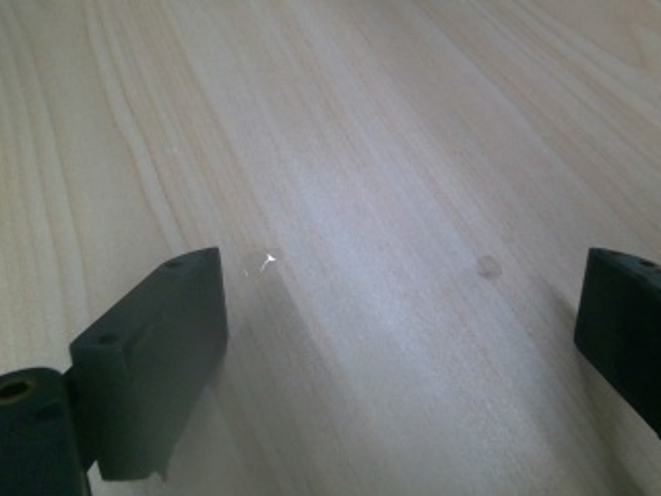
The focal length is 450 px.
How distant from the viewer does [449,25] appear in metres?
0.154

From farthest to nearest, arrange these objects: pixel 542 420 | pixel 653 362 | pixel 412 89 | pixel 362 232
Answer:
pixel 412 89
pixel 362 232
pixel 542 420
pixel 653 362

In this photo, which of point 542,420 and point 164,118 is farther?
point 164,118

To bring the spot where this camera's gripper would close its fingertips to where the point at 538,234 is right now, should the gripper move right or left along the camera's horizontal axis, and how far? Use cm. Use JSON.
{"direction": "right", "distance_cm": 3.7}

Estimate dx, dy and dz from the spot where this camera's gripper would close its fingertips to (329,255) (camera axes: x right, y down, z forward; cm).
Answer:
(-1.7, -0.5, 0.1)

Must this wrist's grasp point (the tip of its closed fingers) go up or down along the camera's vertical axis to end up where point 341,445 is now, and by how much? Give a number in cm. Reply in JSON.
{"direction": "down", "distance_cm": 3.4}

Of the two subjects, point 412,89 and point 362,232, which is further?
point 412,89

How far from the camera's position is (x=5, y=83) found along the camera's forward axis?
15.2 centimetres

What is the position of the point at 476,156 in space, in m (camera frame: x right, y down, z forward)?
(0.041, -0.026, 0.125)

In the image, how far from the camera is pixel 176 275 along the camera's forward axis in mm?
78

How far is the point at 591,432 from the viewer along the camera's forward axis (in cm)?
8.8

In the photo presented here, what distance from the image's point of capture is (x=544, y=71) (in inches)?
5.50

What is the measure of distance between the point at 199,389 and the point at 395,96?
0.102 meters

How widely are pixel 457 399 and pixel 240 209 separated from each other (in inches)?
2.82

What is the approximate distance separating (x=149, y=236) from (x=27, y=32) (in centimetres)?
10.5

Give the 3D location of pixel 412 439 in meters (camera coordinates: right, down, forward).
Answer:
(0.017, 0.039, 0.090)

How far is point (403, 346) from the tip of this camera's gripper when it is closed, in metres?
0.019

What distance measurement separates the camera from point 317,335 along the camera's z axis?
10.3 cm

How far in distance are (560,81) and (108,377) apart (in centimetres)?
14.6

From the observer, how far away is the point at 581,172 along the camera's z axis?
0.119m

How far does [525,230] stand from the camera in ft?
0.367

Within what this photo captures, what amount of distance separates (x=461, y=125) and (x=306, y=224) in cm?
5.6

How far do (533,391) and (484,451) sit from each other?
1.7cm

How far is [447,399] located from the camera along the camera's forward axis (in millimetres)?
94

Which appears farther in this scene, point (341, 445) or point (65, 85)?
point (65, 85)

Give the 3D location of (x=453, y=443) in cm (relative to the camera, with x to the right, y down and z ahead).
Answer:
(2.5, 4.0, 8.9)

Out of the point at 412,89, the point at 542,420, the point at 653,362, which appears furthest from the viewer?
the point at 412,89
